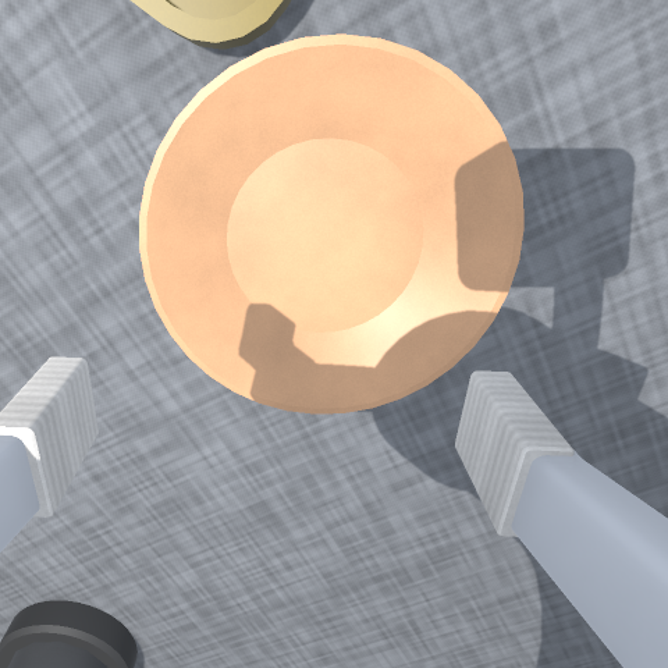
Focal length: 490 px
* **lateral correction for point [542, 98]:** Right
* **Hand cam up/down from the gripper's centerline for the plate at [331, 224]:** Up
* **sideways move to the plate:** Right: 22 millimeters
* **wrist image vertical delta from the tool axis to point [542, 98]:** Up: 66 millimeters
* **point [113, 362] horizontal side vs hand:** Left
